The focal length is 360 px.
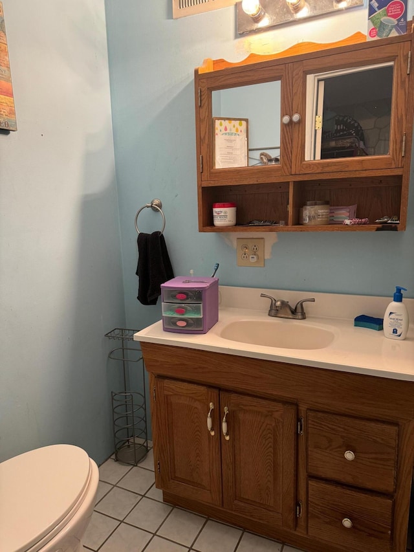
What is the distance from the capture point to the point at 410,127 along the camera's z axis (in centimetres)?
120

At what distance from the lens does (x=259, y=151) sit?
1.45 m

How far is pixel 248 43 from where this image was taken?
152 centimetres

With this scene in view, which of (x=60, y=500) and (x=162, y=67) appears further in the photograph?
(x=162, y=67)

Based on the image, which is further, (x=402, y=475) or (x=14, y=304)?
(x=14, y=304)

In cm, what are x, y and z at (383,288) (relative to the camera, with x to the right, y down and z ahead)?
(72, 5, 148)

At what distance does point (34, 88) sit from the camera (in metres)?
1.45

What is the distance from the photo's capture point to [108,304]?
75.6 inches

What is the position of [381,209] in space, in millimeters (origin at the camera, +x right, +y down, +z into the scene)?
(680, -256, 1412)

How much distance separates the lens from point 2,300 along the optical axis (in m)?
1.36

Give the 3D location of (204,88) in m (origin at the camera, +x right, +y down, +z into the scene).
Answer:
(-0.01, -0.76, 1.46)

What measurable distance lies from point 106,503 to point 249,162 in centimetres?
164

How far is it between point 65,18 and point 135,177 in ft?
2.36

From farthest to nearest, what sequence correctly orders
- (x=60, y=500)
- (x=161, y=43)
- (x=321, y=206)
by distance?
1. (x=161, y=43)
2. (x=321, y=206)
3. (x=60, y=500)

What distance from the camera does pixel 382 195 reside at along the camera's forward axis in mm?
1401

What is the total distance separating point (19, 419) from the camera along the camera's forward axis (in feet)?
4.74

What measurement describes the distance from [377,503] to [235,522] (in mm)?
611

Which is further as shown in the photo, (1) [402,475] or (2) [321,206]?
(2) [321,206]

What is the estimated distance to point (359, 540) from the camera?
1.23 meters

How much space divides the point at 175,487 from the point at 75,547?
54 centimetres

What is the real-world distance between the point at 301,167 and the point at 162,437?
4.00ft

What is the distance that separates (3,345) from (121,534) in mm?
917

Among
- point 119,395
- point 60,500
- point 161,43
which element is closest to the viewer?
point 60,500
